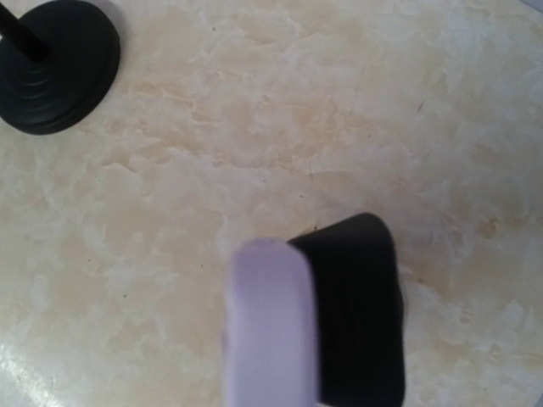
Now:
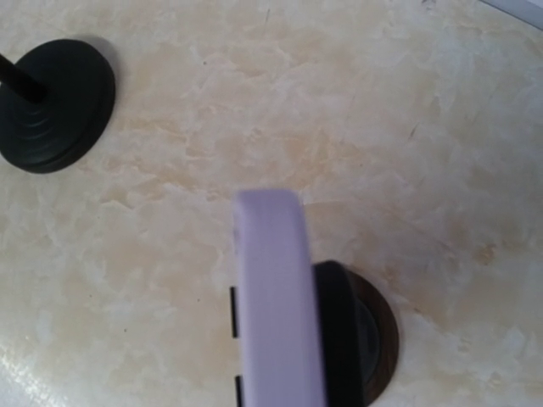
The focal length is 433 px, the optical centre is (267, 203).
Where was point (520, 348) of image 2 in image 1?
[519, 322]
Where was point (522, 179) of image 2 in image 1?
[524, 157]
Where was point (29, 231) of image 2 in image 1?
[25, 193]
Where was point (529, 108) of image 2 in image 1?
[532, 90]
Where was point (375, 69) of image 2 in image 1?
[385, 44]
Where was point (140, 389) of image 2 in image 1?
[139, 356]
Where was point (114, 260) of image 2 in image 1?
[114, 224]
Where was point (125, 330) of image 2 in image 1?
[124, 295]
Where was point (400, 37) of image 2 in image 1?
[409, 14]
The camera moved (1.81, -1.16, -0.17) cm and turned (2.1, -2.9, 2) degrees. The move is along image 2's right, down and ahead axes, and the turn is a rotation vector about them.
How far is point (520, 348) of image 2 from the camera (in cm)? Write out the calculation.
In image 1: (519, 322)
Lens distortion: too large to triangulate
Depth ~ 23.2 cm
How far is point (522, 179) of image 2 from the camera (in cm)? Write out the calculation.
In image 1: (524, 157)
Lens distortion: too large to triangulate
Depth ~ 25.3 cm
